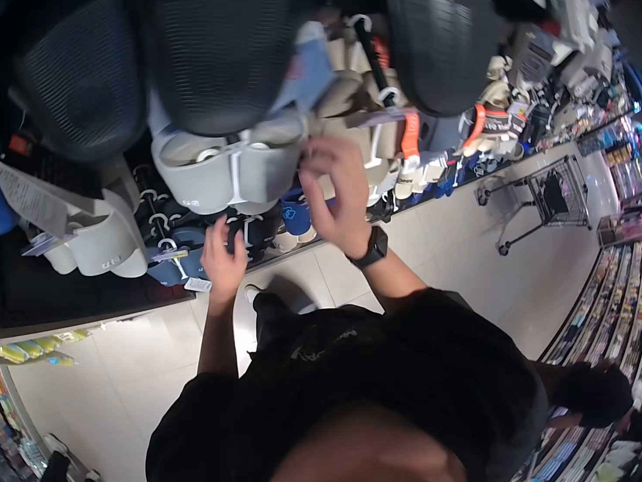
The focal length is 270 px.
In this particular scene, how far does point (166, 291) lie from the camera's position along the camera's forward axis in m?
0.976

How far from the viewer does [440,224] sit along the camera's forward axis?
5.940ft

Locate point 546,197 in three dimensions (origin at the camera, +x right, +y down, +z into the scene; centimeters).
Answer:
(164.6, -30.0, 139.1)

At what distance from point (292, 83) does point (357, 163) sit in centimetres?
14.2

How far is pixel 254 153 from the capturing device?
33.2 cm

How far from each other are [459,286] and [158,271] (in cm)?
206.0

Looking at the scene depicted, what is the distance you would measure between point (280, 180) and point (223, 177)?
82mm

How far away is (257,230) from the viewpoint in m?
0.718

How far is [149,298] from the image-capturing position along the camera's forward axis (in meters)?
0.752

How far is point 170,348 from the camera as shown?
1267 mm

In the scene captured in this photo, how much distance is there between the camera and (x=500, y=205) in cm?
187.0

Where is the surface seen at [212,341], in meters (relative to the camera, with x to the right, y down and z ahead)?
(-0.199, 0.187, 0.441)

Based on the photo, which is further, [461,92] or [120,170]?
[120,170]

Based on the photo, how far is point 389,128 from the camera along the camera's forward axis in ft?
1.390

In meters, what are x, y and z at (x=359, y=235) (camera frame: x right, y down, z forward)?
(0.047, -0.007, 0.328)

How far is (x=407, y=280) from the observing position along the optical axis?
39.5cm

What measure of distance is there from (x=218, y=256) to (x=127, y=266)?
0.202 metres

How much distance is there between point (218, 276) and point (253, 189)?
0.577ft

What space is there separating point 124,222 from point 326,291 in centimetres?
133.2
